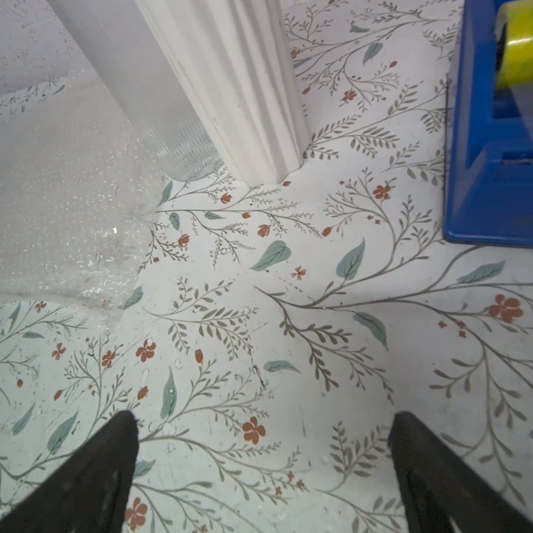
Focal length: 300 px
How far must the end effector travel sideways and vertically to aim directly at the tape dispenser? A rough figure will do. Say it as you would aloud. Right: twelve centimetres / up: six centimetres
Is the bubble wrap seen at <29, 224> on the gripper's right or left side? Left
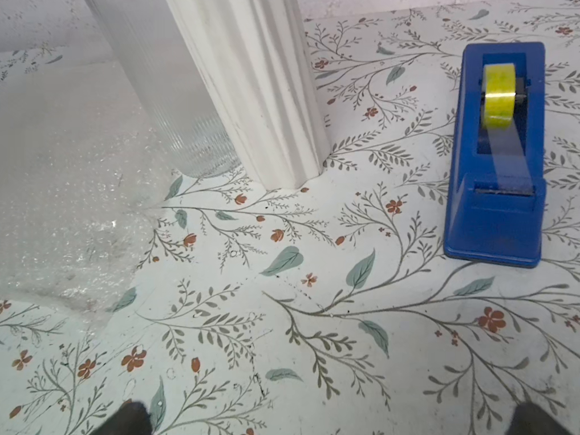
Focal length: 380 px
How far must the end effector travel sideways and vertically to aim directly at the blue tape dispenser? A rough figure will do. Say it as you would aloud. Right: nine centimetres / up: zero centimetres
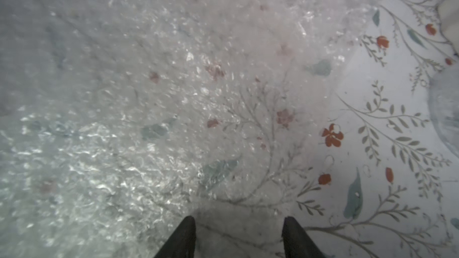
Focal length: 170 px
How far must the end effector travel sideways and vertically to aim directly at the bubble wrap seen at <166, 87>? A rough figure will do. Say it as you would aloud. Left: five centimetres / up: six centimetres
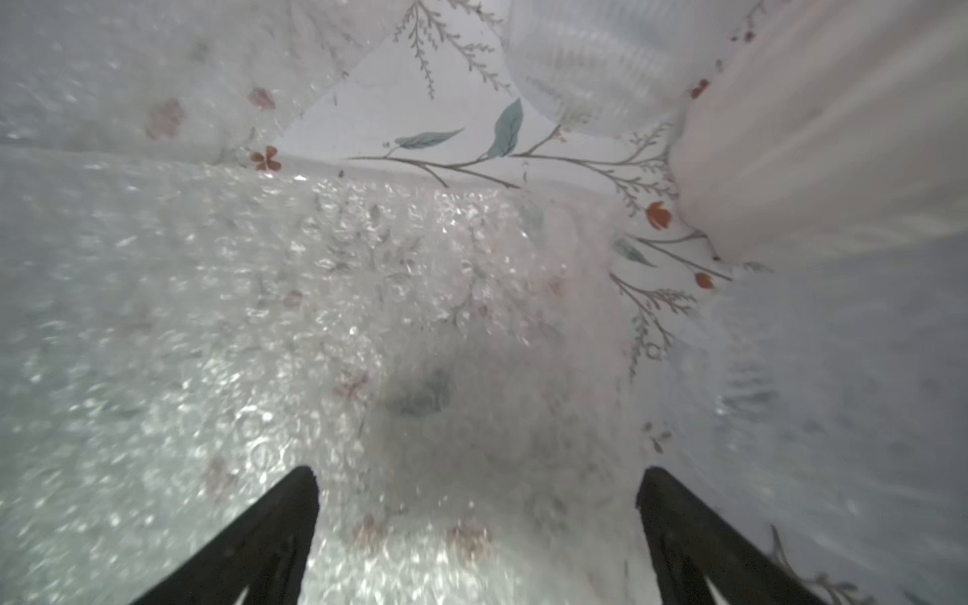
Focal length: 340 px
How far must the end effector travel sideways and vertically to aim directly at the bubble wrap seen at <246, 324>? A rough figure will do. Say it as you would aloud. Left: nine centimetres / up: two centimetres
